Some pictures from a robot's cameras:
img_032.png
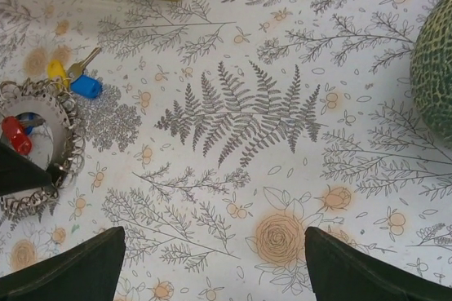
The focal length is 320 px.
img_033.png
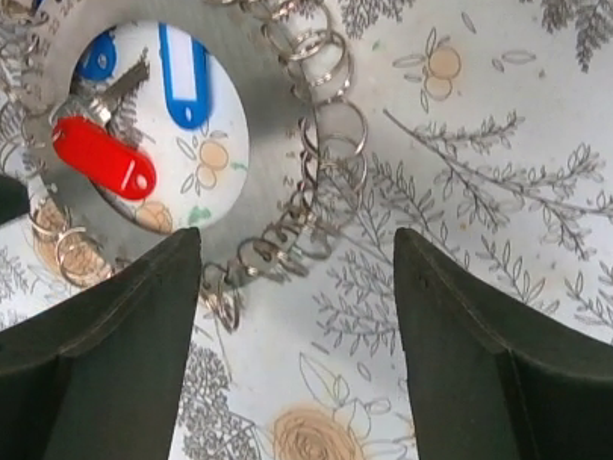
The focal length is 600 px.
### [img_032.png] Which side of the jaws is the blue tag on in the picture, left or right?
left

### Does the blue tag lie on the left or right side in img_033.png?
left

